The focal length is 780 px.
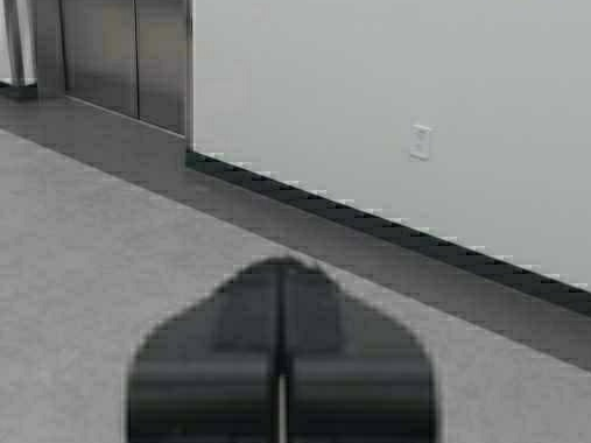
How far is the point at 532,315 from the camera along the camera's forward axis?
7.149ft

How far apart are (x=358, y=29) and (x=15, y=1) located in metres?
1.777

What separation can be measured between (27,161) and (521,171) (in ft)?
5.884

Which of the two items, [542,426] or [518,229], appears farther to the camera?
[518,229]

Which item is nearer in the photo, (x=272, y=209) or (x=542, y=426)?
(x=542, y=426)

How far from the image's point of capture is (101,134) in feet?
10.687

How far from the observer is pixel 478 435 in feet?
5.566

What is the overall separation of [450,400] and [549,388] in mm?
265

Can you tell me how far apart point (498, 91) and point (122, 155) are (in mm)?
1519

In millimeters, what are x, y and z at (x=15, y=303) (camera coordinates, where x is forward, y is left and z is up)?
(2031, 732, -216)

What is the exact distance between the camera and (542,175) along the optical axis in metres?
2.161

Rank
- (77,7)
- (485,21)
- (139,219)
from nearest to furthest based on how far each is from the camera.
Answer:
(485,21) < (139,219) < (77,7)

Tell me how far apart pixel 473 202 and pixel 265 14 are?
0.922 metres

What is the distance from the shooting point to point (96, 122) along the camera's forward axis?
11.117 feet

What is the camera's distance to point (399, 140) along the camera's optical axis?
7.887 ft

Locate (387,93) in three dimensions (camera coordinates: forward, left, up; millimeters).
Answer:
(2383, -279, 387)

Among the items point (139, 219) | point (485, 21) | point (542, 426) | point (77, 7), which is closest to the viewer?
point (542, 426)

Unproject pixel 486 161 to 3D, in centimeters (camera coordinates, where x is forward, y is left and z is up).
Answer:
(225.0, -54.9, 17.2)

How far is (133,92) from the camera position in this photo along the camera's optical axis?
3.409 m

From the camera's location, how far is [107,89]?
3502mm

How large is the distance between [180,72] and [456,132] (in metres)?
1.358

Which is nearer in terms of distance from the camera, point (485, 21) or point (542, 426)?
point (542, 426)

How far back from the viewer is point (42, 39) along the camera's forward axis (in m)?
3.516
